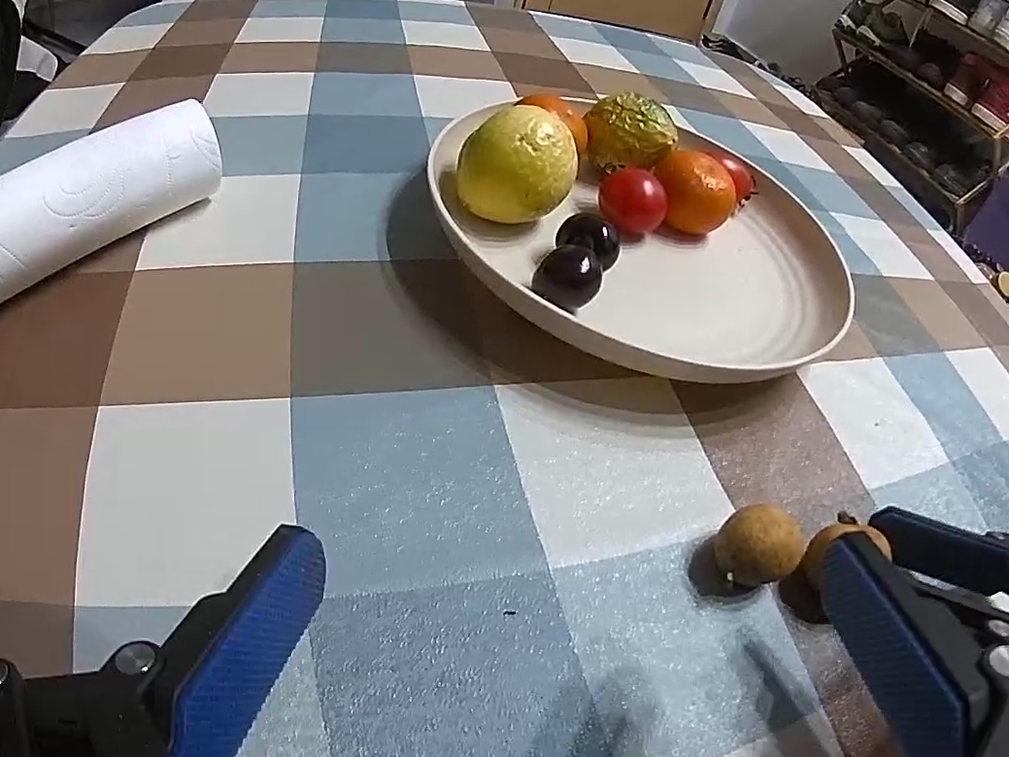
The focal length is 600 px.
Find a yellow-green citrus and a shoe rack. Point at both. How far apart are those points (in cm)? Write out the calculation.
Yellow-green citrus: at (516, 164), depth ≈ 26.2 cm
Shoe rack: at (965, 30), depth ≈ 135.3 cm
Gap across the image ≈ 156.4 cm
Depth gap = 135.3 - 26.2 = 109.1 cm
Total distance = √(gap across the image² + depth gap²) = √(156.4² + 109.1²) = 190.7 cm
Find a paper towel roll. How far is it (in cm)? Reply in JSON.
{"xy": [77, 203], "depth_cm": 18.4}
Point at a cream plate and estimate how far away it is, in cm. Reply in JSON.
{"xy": [742, 322], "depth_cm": 29.8}
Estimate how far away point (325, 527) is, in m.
0.174
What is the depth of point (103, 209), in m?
0.196
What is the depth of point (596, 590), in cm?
18.6
